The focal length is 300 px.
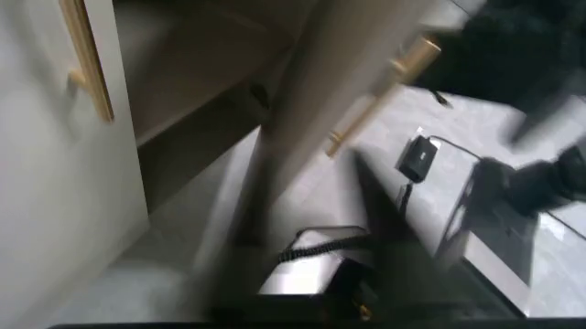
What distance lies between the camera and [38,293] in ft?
1.446

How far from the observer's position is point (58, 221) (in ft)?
1.134

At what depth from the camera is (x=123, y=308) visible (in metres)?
0.601

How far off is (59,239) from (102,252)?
0.178 metres

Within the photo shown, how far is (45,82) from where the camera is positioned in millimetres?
210

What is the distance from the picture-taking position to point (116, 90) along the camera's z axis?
0.277 m

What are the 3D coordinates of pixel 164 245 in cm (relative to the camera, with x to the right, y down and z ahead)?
(-29.0, 17.5, 67.9)

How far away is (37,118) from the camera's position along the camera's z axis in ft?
0.738

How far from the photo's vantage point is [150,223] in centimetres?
68.5

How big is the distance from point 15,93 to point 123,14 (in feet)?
1.098

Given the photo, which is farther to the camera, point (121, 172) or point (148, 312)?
point (148, 312)

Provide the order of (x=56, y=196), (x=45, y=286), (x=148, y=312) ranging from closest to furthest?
(x=56, y=196)
(x=45, y=286)
(x=148, y=312)

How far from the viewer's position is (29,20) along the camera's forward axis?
0.576 ft

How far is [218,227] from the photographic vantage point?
0.746 metres

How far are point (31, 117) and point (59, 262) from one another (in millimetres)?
301

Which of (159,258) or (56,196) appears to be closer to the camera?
(56,196)

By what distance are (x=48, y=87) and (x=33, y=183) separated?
10.8 cm

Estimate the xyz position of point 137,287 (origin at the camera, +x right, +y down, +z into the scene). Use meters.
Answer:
(-0.324, 0.252, 0.626)

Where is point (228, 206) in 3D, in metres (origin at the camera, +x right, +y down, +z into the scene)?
(-0.163, 0.099, 0.776)

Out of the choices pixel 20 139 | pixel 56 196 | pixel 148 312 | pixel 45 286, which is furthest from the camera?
pixel 148 312

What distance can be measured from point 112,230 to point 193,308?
27.6 centimetres

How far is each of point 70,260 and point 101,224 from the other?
0.072 m

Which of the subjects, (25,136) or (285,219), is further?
(285,219)
